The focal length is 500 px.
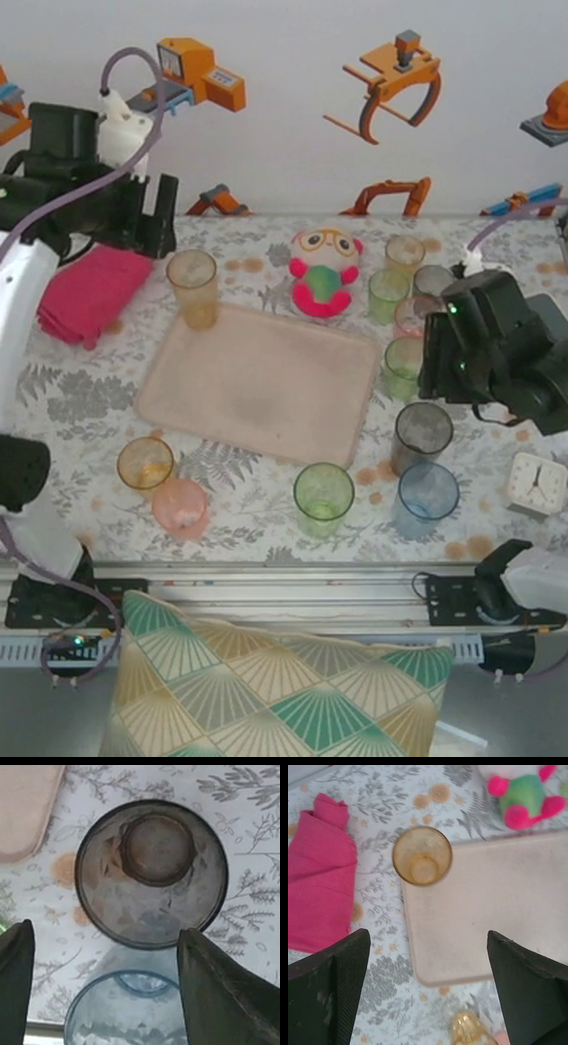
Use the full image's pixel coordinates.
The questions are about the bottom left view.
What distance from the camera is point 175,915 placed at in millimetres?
278

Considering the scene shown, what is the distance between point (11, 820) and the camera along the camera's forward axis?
40.4 centimetres

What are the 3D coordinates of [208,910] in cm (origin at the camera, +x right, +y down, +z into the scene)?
(3.7, 0.3, 27.5)

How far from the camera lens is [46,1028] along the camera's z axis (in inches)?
17.68

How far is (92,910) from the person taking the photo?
10.99 inches

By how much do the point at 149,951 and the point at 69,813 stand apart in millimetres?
157

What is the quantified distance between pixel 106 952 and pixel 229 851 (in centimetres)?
13.2

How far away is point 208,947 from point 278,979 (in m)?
0.32

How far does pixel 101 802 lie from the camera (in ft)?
1.31

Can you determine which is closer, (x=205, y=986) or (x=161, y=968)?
(x=205, y=986)

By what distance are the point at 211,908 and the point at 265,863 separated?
0.479ft

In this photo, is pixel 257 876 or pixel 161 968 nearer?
pixel 161 968

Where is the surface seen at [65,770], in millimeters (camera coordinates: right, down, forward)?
(-60, -108, 395)

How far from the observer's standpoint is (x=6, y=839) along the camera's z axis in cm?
40.8

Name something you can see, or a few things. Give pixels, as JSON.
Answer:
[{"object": "blue glass", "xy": [128, 1040]}, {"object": "grey glass", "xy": [150, 875]}]

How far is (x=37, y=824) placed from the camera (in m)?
0.40

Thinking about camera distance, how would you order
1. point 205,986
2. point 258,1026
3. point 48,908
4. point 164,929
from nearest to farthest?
point 258,1026 < point 205,986 < point 164,929 < point 48,908

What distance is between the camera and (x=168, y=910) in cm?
27.7
